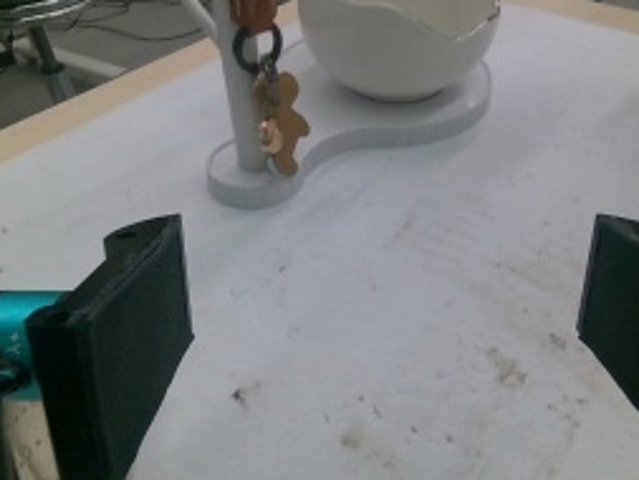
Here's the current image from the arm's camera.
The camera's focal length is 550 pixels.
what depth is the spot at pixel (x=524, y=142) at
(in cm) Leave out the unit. 36.9
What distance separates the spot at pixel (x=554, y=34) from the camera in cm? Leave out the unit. 50.0
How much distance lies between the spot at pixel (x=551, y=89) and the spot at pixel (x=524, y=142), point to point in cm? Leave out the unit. 8.4
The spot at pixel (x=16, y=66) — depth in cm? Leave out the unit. 189.1
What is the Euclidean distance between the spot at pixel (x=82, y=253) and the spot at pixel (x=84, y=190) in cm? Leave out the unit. 5.8
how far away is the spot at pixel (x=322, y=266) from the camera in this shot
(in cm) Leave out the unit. 28.6
